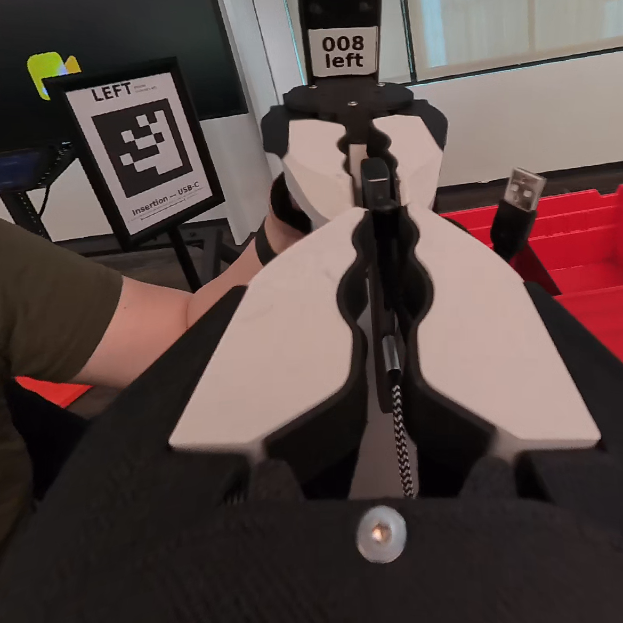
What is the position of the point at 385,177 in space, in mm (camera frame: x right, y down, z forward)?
(25, -45, 136)

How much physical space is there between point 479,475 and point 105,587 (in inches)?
1.78

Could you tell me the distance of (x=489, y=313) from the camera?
0.08 metres

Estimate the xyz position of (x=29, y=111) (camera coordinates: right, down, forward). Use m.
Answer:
(-0.911, -0.677, 1.520)

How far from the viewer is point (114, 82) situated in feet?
2.53

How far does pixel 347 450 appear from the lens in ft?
0.27

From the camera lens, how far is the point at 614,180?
2.32 meters

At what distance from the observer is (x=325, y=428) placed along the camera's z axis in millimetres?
75

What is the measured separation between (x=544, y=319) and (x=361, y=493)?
1.046 ft

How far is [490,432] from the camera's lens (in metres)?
0.07

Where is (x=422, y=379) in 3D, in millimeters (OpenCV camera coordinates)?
(20, 11, 74)

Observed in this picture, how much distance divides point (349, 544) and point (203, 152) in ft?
3.23

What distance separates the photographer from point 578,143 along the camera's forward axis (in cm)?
242.9

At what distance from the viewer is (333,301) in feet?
0.30

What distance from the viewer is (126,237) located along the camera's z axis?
2.838 ft
